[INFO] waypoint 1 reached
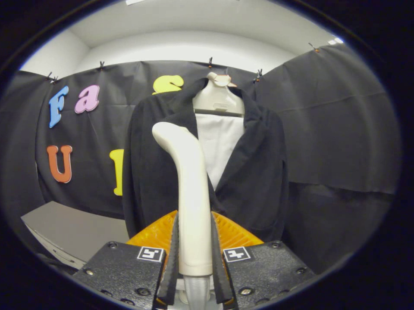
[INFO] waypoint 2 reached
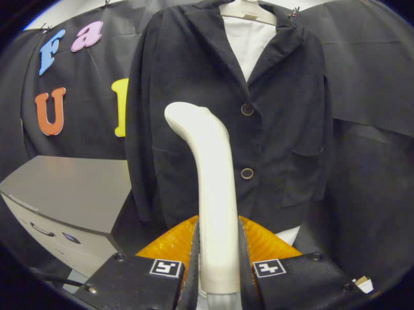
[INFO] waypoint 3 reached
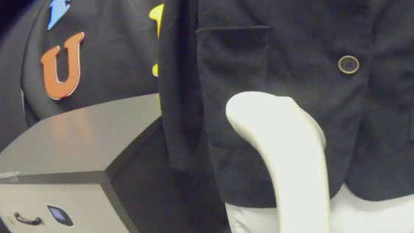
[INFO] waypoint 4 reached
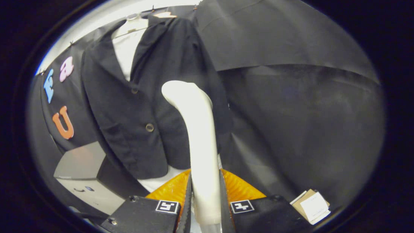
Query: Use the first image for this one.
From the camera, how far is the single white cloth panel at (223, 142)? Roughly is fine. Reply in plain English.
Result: 283mm, roughly.
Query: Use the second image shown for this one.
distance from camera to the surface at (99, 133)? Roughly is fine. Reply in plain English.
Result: It's 716mm away.
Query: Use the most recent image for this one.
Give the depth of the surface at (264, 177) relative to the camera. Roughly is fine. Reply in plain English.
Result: Approximately 627mm.
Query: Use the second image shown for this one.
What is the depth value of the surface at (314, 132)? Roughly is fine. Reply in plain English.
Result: I'd say 281mm.
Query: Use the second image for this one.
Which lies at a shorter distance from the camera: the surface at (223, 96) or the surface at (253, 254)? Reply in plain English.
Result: Looks like the surface at (253, 254).
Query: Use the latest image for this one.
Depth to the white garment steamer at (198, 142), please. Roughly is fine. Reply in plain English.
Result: 124mm, roughly.
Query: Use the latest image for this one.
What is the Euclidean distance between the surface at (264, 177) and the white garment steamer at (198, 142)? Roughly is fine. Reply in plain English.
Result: They're about 755mm apart.
